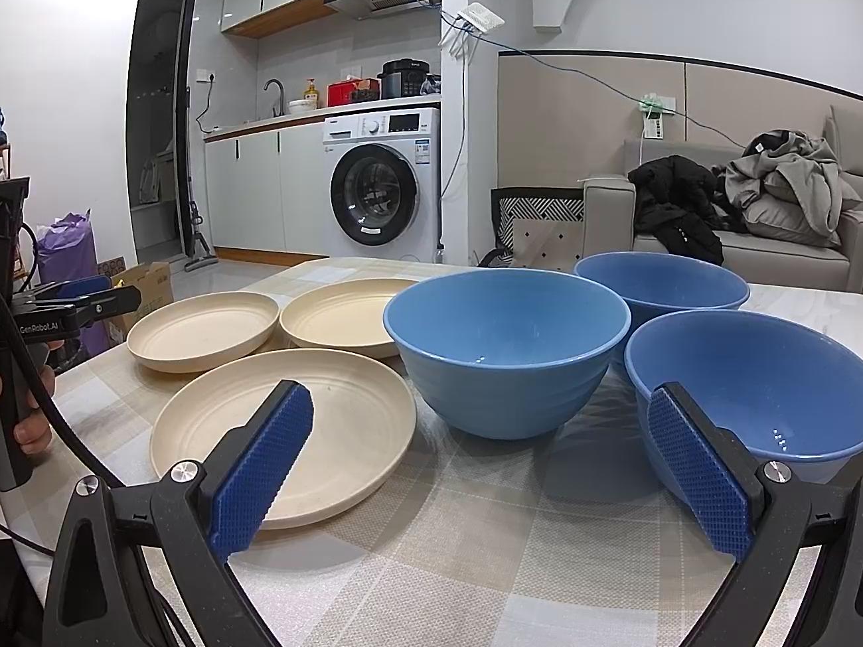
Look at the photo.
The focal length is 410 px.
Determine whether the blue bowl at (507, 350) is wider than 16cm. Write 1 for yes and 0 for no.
0

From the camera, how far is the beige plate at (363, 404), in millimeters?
298

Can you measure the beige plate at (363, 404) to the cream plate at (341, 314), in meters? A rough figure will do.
0.23

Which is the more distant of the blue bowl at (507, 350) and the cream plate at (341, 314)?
cream plate

